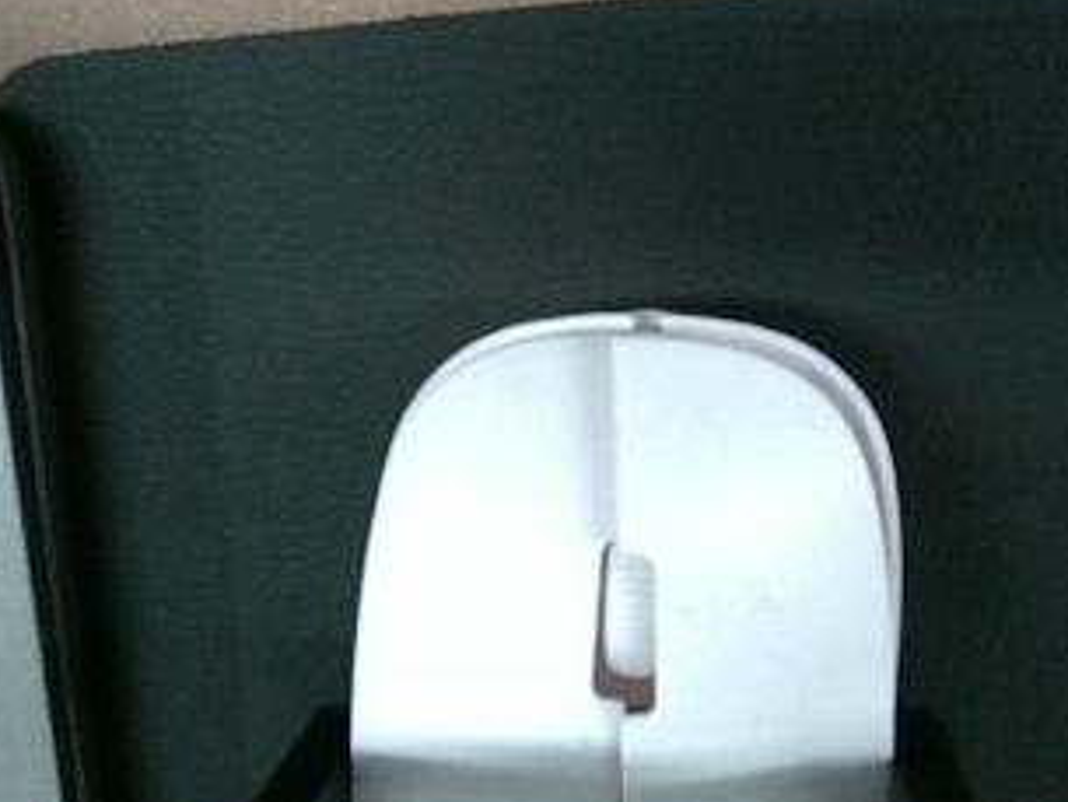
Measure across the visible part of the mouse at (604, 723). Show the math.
True span ≈ 5.7 cm
Edges: (351, 723), (891, 723)
Span in the image = 891 − 351 = 540 px
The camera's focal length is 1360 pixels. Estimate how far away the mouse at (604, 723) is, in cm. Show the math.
Distance = focal length × true span / span in the image = 1360 × 5.7 / 540 = 14.4 cm
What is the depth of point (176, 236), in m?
0.16
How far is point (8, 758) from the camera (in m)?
0.16
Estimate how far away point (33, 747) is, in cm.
16.3
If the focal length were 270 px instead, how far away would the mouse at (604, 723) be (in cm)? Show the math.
Distance = focal length × true span / span in the image = 270 × 5.7 / 540 = 2.9 cm
